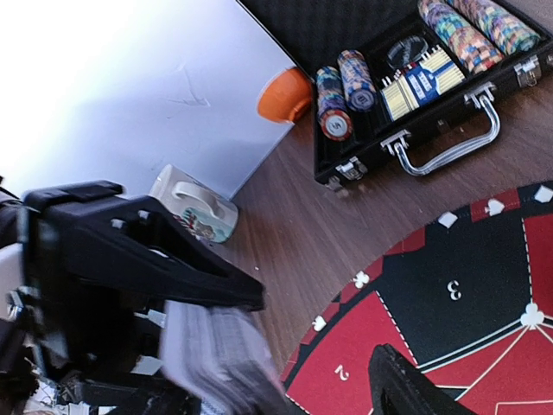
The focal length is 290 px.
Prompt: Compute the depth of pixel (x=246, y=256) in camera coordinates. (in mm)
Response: 421

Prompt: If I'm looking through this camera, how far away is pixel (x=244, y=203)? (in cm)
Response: 50.1

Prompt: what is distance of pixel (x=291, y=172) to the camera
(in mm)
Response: 432

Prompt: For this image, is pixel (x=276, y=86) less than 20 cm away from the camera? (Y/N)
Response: N.

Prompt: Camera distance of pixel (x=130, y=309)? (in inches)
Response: 5.9

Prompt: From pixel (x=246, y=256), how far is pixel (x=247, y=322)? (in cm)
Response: 32.4

